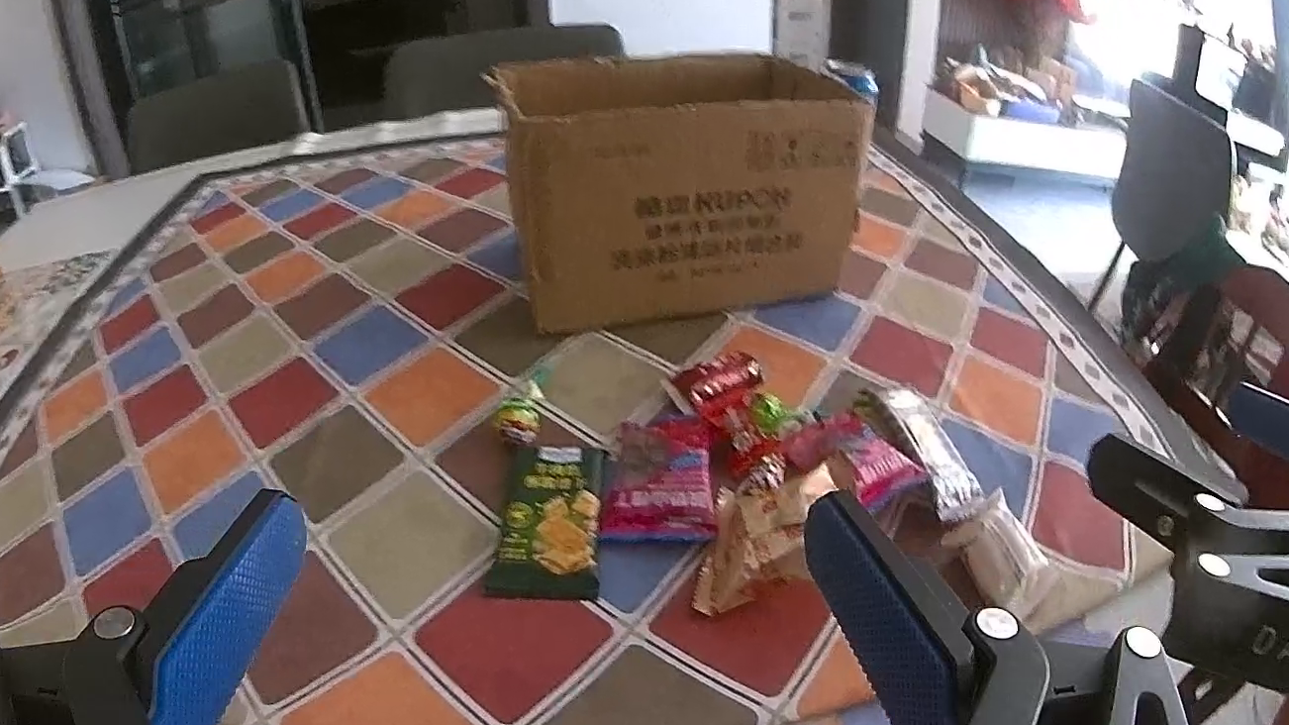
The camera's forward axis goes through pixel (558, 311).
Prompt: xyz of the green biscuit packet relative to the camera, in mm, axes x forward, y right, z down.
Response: (294, 0, 83)

